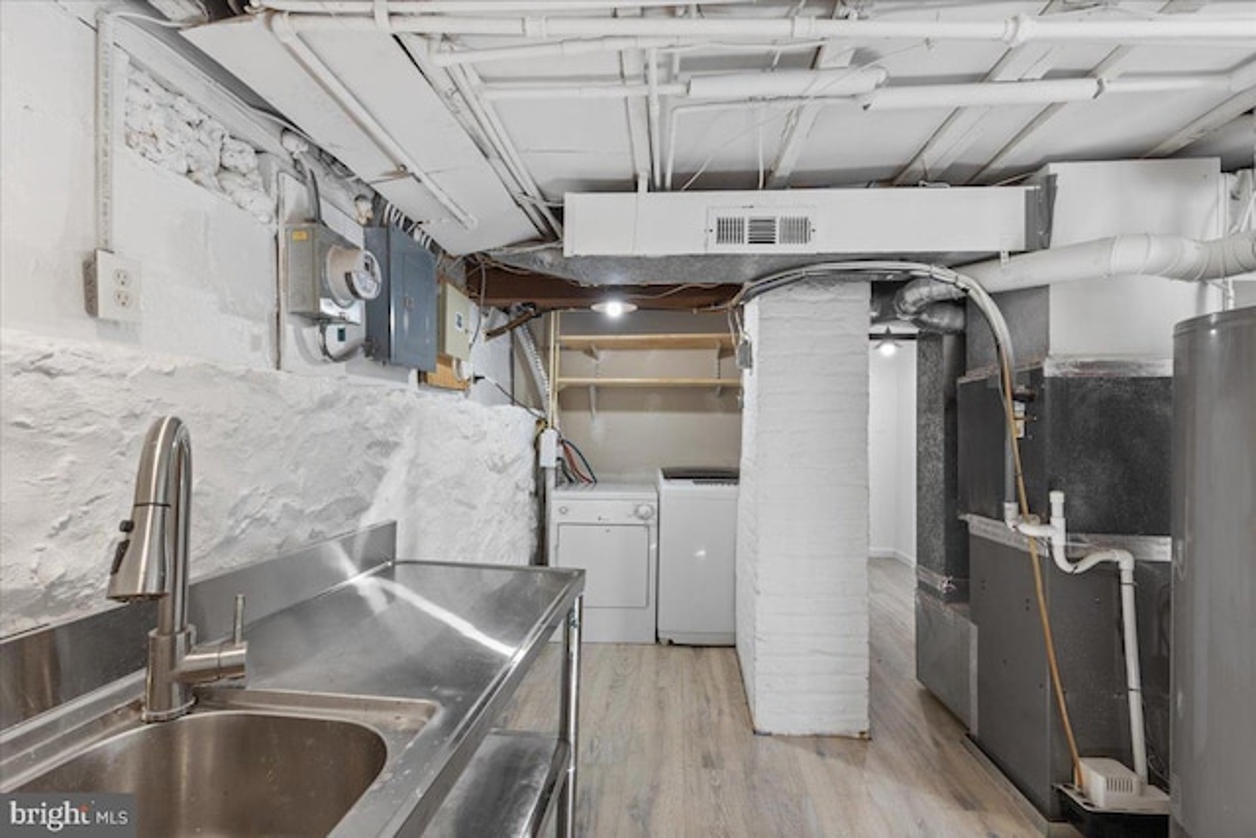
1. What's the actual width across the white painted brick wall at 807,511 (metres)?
0.52 metres
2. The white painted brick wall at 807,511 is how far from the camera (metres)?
2.90 metres
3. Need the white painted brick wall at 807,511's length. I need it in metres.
1.84 metres
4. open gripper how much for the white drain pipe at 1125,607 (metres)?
0.04 metres
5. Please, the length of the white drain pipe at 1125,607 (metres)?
0.96 metres
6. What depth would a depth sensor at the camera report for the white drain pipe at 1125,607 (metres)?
2.21 metres
